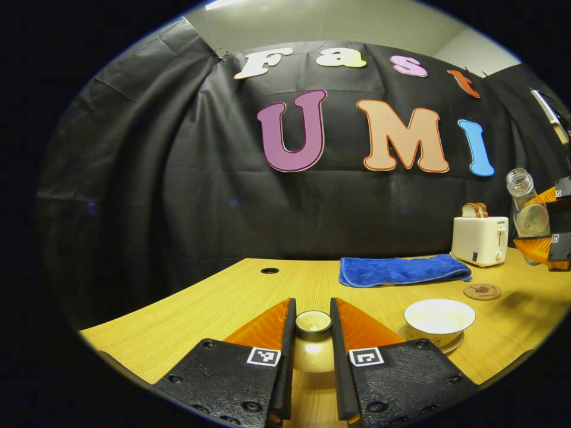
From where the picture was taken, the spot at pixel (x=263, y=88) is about twenty-five inches away.
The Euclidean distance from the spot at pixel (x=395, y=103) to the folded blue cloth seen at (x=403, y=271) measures twenty-six inches.
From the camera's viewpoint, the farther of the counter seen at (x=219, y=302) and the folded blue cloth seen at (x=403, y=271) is the folded blue cloth.
